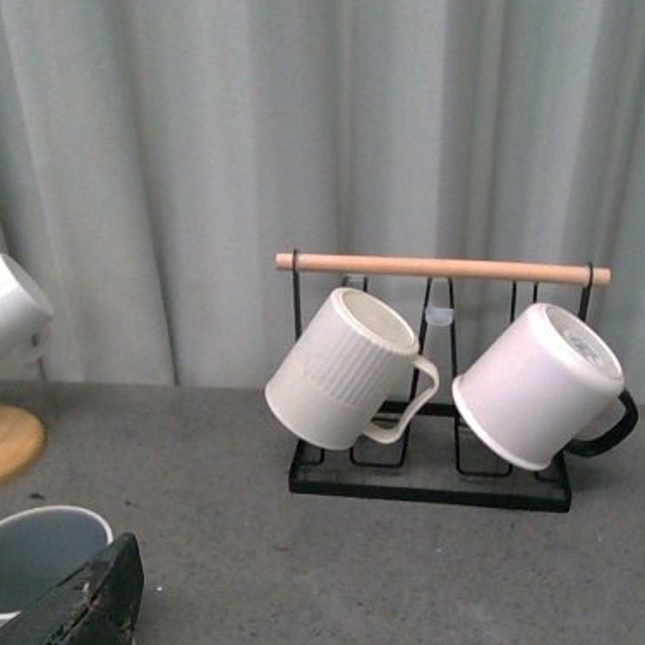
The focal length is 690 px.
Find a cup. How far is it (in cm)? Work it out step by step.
Location: (354, 352)
Edges: (311, 443), (401, 317)
Apparent span = sqrt((401 - 311)^2 + (443 - 317)^2) = 155 px
Physical span ≈ 11.4 cm
Depth = focal length * physical span / apparent span = 690 * 11.4 / 155 = 50.7 cm
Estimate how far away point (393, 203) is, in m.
0.610
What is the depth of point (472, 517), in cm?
53.3
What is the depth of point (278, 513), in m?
0.537
